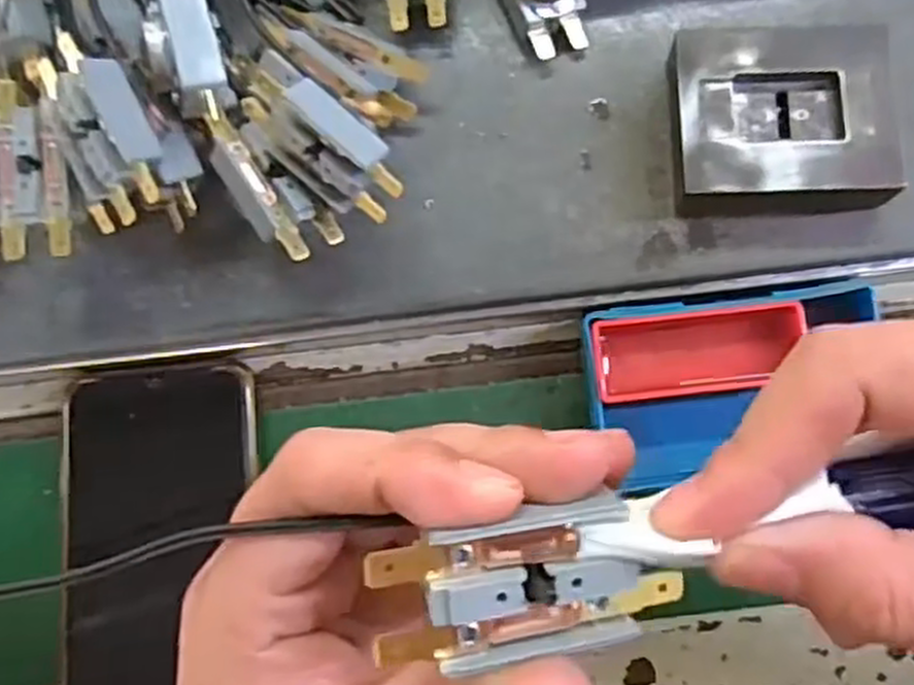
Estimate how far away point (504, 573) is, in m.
0.146
